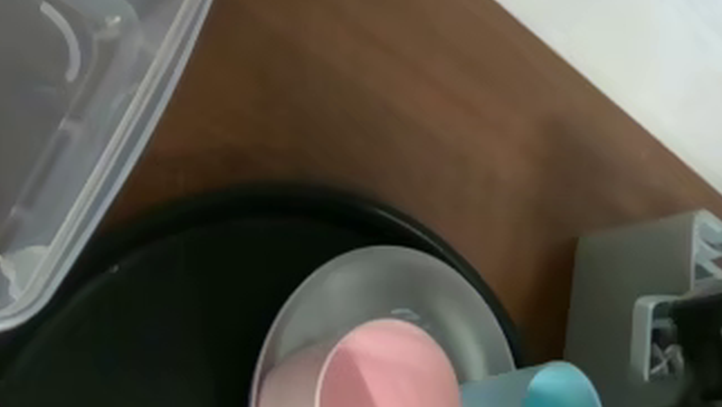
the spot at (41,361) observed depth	32.8 cm
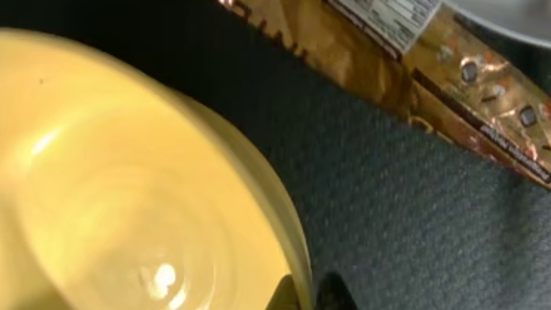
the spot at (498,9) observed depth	15.0 cm
